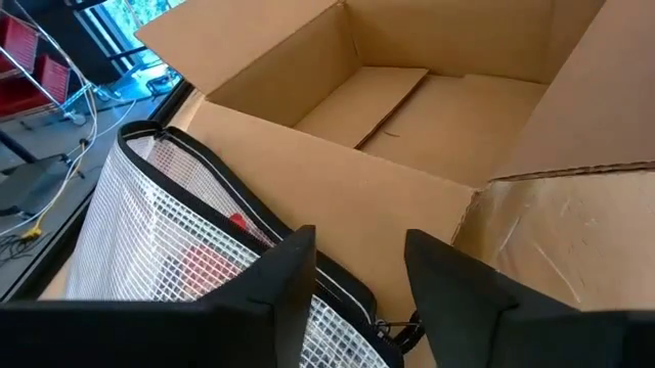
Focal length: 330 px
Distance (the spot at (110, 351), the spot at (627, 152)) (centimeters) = 14.0
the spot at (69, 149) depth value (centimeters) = 267.0
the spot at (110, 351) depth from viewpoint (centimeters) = 3.6
